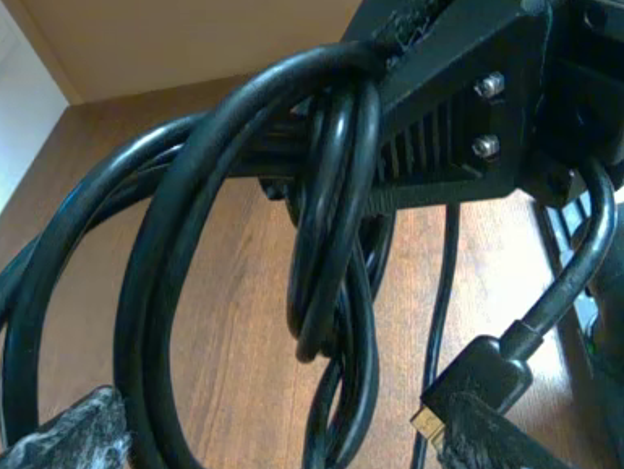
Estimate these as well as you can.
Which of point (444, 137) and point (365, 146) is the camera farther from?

point (444, 137)

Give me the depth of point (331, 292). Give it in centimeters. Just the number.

11.9

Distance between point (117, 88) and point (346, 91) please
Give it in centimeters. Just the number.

91.2

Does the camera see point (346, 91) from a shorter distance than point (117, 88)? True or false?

true

